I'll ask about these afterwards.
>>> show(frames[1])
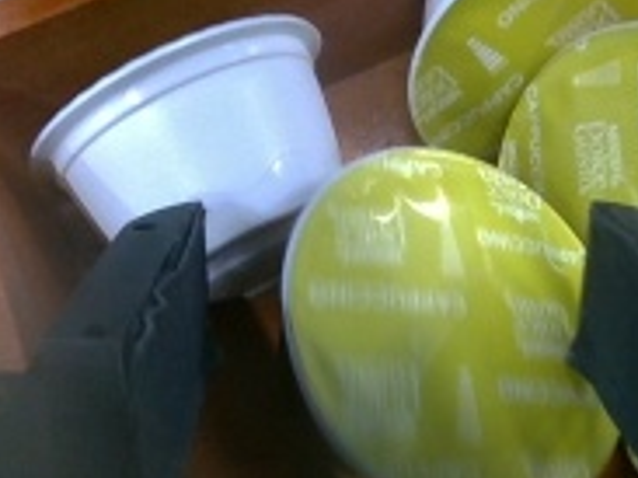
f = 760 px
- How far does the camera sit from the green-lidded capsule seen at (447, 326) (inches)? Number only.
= 3.8
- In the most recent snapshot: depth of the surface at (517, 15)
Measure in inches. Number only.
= 4.7
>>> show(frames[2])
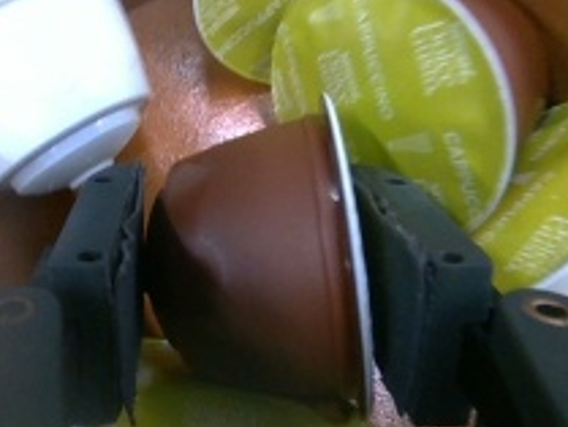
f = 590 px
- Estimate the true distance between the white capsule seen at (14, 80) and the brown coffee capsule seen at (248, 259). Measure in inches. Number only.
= 2.0
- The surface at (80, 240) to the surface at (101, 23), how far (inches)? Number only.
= 1.9
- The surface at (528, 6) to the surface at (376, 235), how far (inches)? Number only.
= 2.4
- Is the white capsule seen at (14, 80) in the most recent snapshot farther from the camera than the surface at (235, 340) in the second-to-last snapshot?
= no
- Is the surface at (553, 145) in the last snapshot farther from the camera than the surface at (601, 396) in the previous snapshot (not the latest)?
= yes
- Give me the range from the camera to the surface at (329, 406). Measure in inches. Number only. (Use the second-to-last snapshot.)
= 3.8
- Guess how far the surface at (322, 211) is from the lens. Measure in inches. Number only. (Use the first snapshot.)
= 4.1
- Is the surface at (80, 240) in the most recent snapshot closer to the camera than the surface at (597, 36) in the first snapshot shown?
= yes
